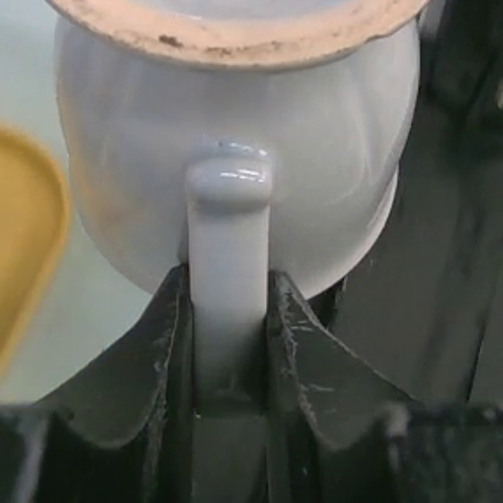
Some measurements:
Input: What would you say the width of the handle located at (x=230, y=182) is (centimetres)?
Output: 1.3 centimeters
